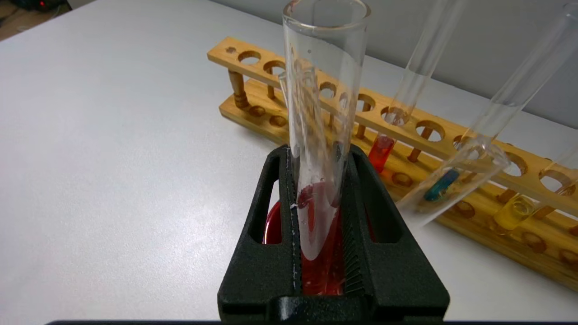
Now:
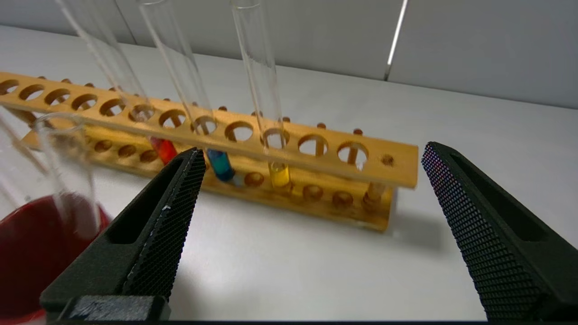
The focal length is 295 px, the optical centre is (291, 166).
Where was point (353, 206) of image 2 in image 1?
out of view
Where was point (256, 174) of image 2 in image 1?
[464, 203]
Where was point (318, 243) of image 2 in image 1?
[537, 299]
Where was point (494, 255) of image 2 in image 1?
on the gripper
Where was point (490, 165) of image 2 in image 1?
out of view
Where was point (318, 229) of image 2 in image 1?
[535, 284]
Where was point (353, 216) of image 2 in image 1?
out of view
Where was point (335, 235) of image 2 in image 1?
[558, 297]
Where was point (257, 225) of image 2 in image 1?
[463, 259]
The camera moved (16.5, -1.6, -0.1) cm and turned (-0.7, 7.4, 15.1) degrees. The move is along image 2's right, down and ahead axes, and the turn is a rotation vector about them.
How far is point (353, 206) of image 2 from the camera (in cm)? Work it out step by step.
Match in image 1: out of view, so can't triangulate
Estimated depth: about 27.0 cm
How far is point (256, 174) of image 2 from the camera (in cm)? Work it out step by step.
Match in image 1: (464, 203)
Lens distortion: small
With the camera's turn undone = (464, 203) rotated by (0.7, -7.4, -15.1) degrees = (419, 159)
Disparity in x = 419 - 256 = 163 px
Pixels from centre = 419 - 291 = 128 px
Depth = (focal length * move right - pixels from centre * move ahead) / disparity = (295 * 16.5 - 128 * (-0.1)) / 163 = (4867.5 - (-12.8)) / 163 = 4880.3 / 163 = 29.9 cm
